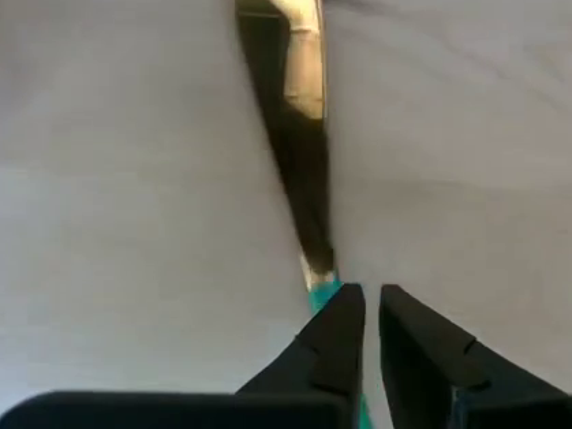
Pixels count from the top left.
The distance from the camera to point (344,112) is 0.11 metres.
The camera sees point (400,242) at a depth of 0.13 metres.
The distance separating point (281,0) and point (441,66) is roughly 0.04 metres.
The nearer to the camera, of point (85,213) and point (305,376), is point (305,376).
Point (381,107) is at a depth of 0.11 metres.
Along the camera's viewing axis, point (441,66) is 0.11 metres out.
